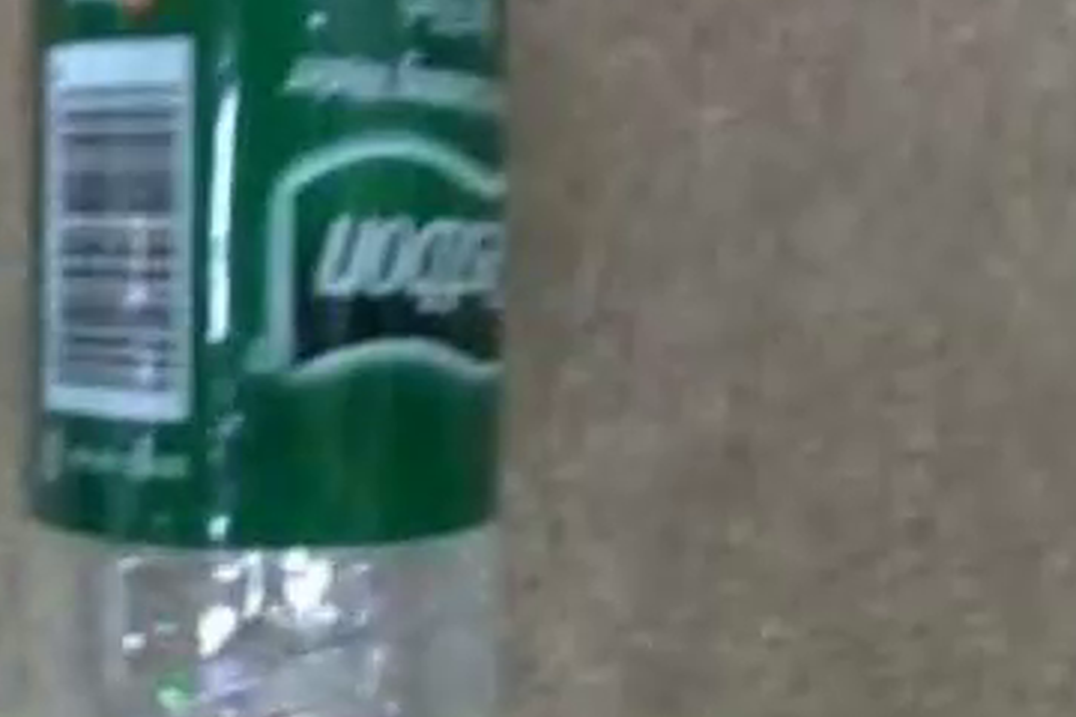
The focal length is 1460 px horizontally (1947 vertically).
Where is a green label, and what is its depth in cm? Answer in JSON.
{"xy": [276, 115], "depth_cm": 16.3}
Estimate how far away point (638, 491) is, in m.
0.220
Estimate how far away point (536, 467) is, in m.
0.220
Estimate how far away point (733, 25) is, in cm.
22.5
